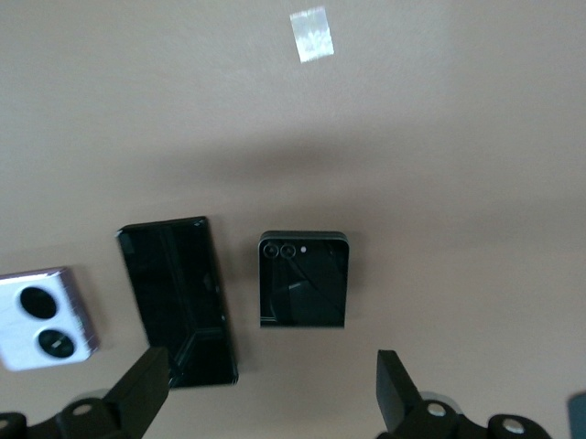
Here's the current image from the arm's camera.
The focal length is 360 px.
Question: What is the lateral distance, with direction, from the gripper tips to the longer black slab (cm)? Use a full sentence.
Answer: The side-to-side move that centers the gripper on the longer black slab is 8.8cm to the left.

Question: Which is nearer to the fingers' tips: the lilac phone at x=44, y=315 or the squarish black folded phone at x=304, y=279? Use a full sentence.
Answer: Between the lilac phone at x=44, y=315 and the squarish black folded phone at x=304, y=279, the closer to the fingers is the squarish black folded phone.

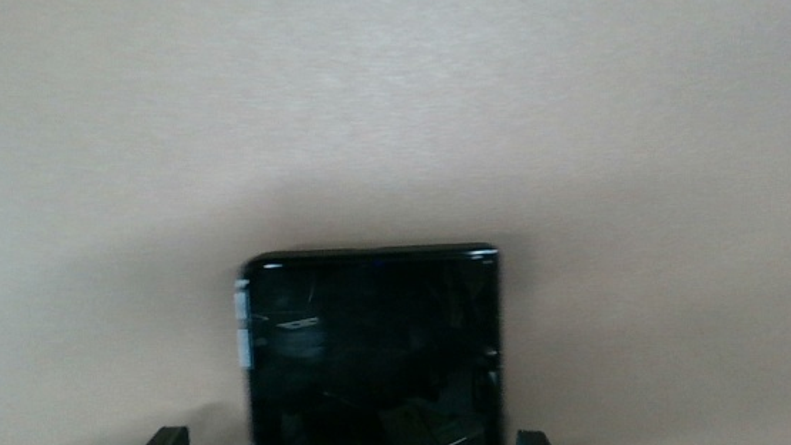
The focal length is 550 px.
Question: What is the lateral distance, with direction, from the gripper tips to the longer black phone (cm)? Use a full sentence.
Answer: The side-to-side move that centers the gripper on the longer black phone is 0.6cm to the right.

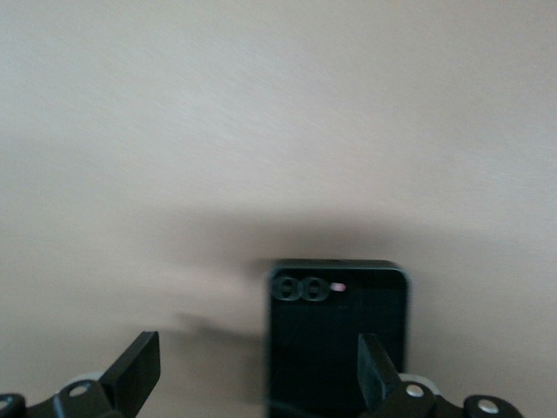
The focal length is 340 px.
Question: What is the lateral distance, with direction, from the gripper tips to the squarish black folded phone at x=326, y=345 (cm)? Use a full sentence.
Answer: The side-to-side move that centers the gripper on the squarish black folded phone at x=326, y=345 is 3.1cm to the right.

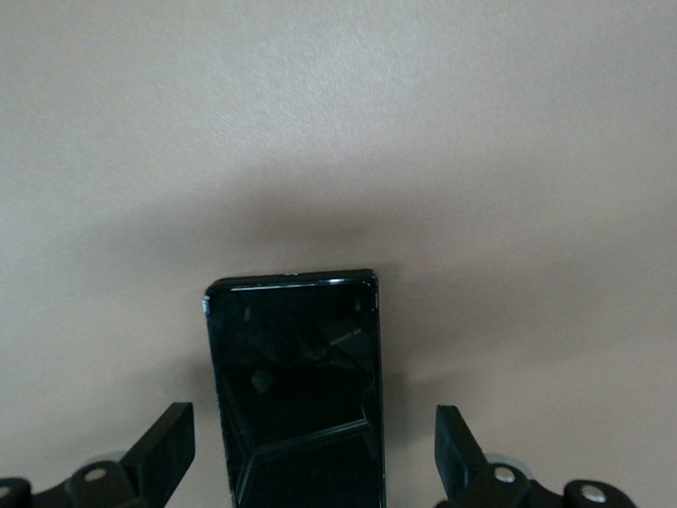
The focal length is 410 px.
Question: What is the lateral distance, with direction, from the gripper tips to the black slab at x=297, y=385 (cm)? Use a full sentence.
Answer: The side-to-side move that centers the gripper on the black slab at x=297, y=385 is 0.7cm to the left.

